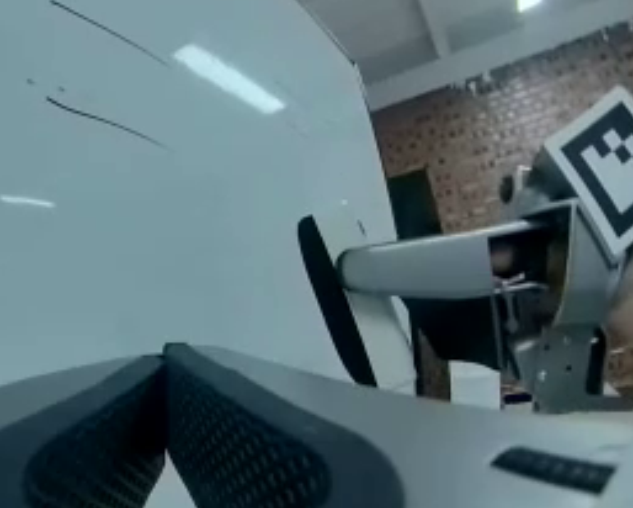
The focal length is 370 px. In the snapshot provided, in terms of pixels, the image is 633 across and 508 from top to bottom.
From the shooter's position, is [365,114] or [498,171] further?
[498,171]

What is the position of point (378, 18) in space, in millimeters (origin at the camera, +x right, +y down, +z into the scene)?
(529, -1559, 2371)

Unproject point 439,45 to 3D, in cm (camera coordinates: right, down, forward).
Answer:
(109.0, -158.0, 285.7)

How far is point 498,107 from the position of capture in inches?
109.71

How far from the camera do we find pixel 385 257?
7.87 inches

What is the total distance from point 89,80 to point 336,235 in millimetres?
185

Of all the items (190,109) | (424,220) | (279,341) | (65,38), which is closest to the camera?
(65,38)

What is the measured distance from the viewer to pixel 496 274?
195 mm

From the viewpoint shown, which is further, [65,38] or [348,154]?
[348,154]

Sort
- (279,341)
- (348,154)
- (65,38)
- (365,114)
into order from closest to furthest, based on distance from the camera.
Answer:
(65,38)
(279,341)
(348,154)
(365,114)

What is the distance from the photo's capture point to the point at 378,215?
32.34 inches

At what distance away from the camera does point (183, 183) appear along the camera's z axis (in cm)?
26.5

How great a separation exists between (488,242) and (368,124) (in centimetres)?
82.4

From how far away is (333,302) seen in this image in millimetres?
226

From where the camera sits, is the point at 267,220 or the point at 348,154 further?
the point at 348,154

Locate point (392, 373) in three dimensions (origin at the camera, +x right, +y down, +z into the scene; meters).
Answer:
(0.044, 0.066, 0.223)

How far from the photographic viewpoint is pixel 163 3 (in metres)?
0.272

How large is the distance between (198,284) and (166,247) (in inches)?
1.61

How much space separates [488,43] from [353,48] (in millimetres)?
1110

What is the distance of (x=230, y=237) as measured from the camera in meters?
0.312

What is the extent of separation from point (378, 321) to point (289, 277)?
18.9 centimetres

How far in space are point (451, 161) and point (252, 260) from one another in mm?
2820

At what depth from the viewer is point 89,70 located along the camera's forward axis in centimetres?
18.8
